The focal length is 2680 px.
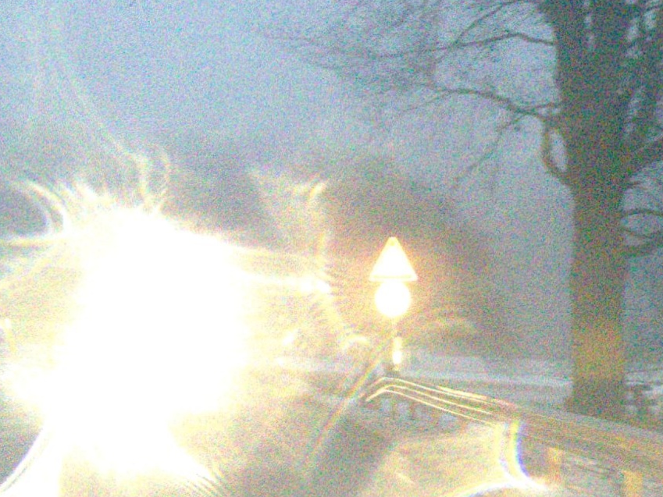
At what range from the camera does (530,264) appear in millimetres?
45613

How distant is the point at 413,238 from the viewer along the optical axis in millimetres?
45837

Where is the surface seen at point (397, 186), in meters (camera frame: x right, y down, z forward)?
(1.12, -1.04, 45.85)

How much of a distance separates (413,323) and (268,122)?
4.23 metres

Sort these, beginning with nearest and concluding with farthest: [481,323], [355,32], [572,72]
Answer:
[572,72] → [355,32] → [481,323]

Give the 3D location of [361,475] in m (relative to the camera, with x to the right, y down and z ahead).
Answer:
(0.52, 3.87, 45.81)

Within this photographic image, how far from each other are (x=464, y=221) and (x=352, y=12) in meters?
18.5

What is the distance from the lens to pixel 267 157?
45.9m

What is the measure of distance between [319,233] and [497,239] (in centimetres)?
306

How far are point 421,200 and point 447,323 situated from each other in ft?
6.98

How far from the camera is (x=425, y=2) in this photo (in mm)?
25416

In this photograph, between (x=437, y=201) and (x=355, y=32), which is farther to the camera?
(x=437, y=201)

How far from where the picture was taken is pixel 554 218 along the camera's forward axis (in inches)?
1802

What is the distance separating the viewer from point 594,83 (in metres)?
27.8

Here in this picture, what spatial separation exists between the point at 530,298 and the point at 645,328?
16.5m

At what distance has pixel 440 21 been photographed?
97.5 ft

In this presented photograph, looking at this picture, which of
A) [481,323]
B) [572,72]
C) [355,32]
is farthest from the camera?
[481,323]

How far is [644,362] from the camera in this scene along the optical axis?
2912cm

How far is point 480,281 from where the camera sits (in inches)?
1803

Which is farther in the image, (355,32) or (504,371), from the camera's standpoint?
(504,371)

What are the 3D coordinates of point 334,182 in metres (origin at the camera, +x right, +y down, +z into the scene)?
(0.05, -1.11, 45.91)

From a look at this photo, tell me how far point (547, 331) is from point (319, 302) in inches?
156
